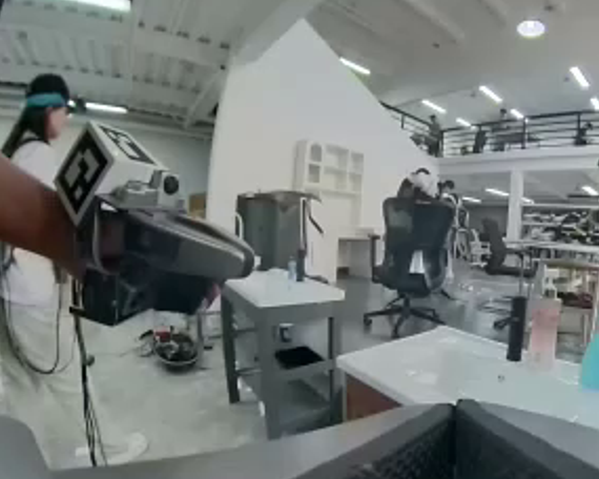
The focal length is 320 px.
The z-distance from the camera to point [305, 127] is 4.7 metres.
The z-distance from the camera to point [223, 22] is 3.2 metres.
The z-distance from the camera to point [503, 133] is 6.6 metres.
